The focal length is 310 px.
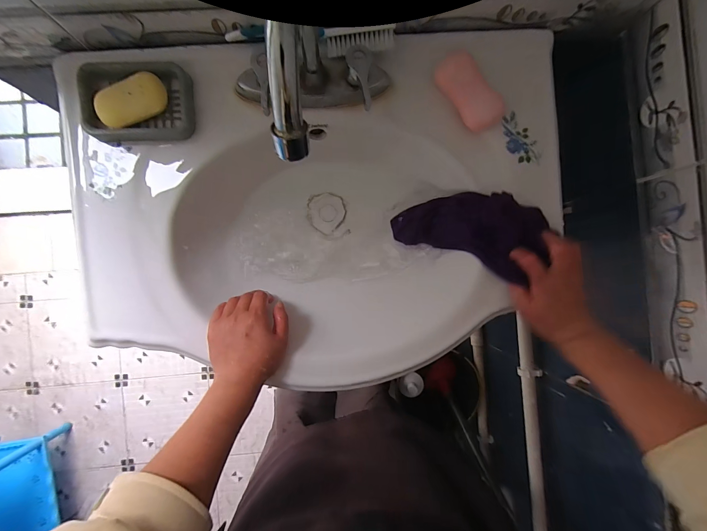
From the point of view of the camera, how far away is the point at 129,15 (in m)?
0.331

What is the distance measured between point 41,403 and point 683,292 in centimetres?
166.3

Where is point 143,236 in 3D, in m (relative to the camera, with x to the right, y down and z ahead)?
(-0.249, -0.034, 0.372)

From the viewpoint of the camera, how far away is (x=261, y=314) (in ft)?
1.194

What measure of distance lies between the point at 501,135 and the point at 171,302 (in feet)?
1.511

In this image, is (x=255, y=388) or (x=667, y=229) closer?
(x=255, y=388)

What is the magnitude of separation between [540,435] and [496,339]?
0.815 ft

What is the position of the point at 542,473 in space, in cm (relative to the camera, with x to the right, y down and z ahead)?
(38.5, 42.3, 64.0)

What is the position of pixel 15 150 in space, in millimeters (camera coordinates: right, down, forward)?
(-1168, -397, 1083)

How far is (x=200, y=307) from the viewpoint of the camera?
39.3 centimetres

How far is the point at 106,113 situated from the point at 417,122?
361 mm

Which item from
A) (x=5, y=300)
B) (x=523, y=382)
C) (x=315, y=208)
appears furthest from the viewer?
(x=5, y=300)

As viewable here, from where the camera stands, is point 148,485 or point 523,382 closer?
point 148,485

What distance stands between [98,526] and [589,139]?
27.99 inches

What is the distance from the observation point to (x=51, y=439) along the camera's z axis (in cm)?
102.7

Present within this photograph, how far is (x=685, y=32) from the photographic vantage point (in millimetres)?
343

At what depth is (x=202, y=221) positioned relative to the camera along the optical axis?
409 mm

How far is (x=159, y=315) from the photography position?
38.2cm

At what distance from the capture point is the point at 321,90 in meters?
0.368

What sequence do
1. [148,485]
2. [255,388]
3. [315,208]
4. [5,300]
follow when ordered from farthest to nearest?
[5,300] → [315,208] → [255,388] → [148,485]

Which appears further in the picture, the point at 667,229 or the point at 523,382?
the point at 523,382

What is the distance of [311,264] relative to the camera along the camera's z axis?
1.578 feet

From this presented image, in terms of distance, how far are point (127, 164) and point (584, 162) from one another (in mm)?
657
